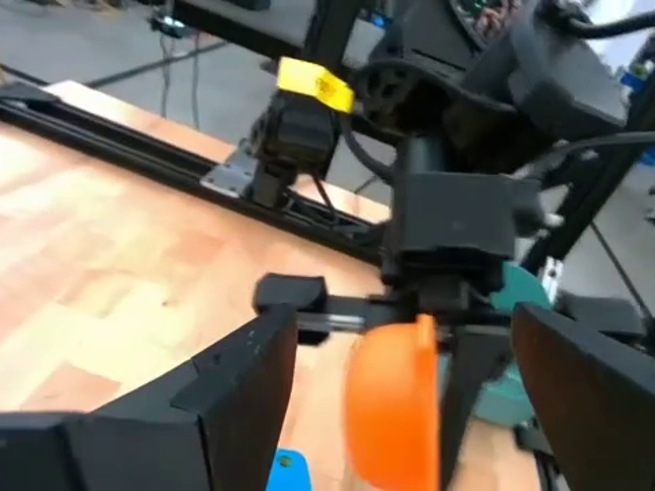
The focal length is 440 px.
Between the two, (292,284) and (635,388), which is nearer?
(635,388)

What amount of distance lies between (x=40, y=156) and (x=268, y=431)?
23.52 inches

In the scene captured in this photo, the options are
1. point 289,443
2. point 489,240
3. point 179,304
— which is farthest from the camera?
point 179,304

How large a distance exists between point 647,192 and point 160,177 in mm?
5544

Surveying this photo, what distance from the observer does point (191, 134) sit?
0.710 meters

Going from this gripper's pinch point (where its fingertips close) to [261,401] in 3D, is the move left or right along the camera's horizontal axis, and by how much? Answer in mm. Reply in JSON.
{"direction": "left", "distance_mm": 30}

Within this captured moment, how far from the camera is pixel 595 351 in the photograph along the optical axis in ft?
0.240

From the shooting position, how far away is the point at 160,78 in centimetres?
313.6

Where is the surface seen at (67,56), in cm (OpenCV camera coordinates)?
(-169.2, -123.6, 300.3)

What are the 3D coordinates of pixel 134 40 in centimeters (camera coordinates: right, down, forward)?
(-153.9, -164.6, 364.9)

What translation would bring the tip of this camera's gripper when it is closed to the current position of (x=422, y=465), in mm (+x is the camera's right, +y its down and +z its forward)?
(12, 49, 27)

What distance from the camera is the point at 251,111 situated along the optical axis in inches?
121.03

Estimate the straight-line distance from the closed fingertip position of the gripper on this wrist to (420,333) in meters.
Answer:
0.040

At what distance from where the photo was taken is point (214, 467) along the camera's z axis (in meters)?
0.065

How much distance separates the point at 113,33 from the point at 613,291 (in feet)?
13.443

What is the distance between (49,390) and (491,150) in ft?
1.133

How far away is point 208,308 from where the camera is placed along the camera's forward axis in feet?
1.461

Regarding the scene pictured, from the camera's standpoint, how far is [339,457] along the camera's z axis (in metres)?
0.358

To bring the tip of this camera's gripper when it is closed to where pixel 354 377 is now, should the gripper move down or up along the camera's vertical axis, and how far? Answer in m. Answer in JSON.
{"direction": "down", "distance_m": 0.024}

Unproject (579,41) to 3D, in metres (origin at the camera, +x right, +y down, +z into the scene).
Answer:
(0.117, -0.095, 0.196)

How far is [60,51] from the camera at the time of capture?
119.31 inches

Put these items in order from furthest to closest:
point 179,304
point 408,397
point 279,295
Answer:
point 179,304, point 279,295, point 408,397

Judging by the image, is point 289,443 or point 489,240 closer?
point 489,240

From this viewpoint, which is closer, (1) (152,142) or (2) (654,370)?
(2) (654,370)

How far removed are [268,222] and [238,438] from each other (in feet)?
1.734

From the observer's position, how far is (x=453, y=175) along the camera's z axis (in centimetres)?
17.8

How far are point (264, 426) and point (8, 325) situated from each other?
0.374m
